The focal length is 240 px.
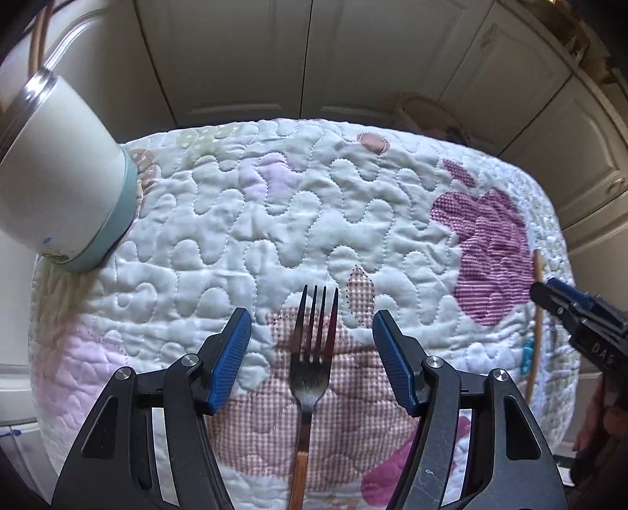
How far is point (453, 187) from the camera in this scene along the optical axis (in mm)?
165

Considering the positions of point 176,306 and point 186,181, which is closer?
point 176,306

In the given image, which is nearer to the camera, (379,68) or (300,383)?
(300,383)

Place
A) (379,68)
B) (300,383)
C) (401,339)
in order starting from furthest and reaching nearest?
1. (379,68)
2. (300,383)
3. (401,339)

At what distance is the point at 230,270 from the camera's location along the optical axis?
13.1 cm

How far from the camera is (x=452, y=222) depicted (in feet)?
0.516

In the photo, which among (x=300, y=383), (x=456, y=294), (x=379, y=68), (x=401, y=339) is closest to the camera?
(x=401, y=339)

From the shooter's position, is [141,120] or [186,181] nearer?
[186,181]

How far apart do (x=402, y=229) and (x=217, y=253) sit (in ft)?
0.384

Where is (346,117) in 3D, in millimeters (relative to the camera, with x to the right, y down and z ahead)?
(126, -486, 740)

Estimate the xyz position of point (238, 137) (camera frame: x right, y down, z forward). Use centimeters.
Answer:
(-5.3, -8.8, 15.8)

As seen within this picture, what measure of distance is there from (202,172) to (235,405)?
14.8cm

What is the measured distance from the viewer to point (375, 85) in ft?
1.956

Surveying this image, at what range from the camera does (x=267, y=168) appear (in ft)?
0.499

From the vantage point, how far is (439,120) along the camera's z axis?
2.089 feet

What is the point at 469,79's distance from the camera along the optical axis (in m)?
0.492

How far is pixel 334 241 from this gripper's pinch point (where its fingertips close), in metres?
0.048

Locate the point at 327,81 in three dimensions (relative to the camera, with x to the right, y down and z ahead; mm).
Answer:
(52, -531, 593)

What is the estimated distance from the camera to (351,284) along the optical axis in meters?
0.137

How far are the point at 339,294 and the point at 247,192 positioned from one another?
0.084 m

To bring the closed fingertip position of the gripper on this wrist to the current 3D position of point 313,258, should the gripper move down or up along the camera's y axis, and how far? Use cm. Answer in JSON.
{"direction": "up", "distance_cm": 3.4}

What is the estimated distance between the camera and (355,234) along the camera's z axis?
147 millimetres

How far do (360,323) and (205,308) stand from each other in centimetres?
8.8

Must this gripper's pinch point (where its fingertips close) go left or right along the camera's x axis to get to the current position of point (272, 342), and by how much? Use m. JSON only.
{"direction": "left", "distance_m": 0.020}

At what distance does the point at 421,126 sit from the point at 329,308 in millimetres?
785

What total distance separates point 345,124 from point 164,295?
18.0 cm

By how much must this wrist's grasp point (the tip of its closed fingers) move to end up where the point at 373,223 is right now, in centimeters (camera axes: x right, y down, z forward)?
(4.0, -5.6, 2.0)
